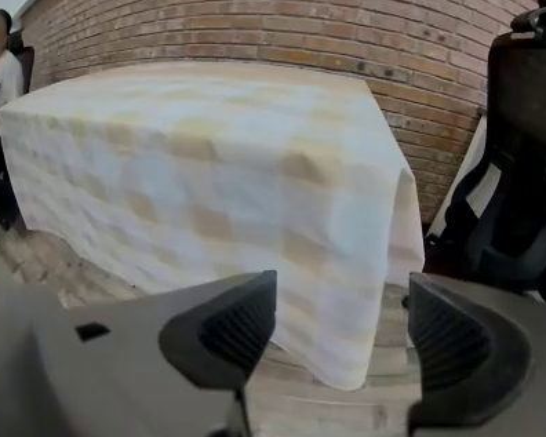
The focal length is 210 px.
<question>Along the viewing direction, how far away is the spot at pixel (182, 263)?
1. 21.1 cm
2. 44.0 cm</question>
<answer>1. 21.1 cm</answer>
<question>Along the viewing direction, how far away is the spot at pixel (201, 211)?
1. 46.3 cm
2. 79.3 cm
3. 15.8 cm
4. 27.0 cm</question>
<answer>3. 15.8 cm</answer>
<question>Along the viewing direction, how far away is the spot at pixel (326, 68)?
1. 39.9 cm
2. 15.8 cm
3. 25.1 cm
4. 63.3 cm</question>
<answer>4. 63.3 cm</answer>
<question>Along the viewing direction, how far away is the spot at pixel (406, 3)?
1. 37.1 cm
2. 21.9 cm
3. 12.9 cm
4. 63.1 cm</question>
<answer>1. 37.1 cm</answer>
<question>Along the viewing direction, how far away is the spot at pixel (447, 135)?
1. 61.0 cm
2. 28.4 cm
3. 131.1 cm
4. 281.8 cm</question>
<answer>1. 61.0 cm</answer>
